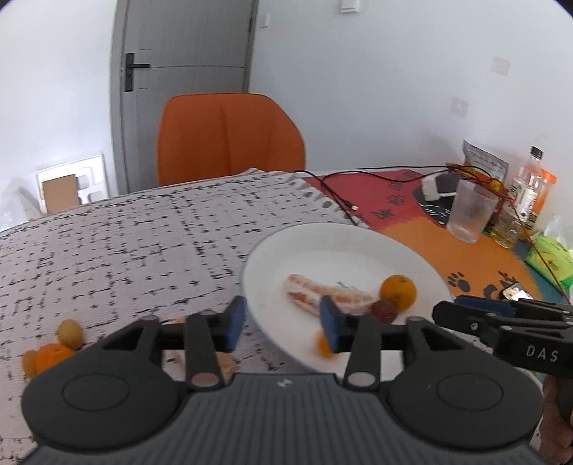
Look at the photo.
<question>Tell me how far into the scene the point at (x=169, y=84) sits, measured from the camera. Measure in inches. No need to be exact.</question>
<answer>50 inches.</answer>
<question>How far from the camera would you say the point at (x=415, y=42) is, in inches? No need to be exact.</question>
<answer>24 inches.</answer>
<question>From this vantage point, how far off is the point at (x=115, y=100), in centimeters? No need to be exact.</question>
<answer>112 centimeters.</answer>
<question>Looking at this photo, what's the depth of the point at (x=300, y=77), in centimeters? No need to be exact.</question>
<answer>114 centimeters.</answer>
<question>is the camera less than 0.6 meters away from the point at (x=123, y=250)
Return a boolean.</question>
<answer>True</answer>
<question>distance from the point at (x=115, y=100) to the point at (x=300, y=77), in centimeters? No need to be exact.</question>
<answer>103 centimeters.</answer>
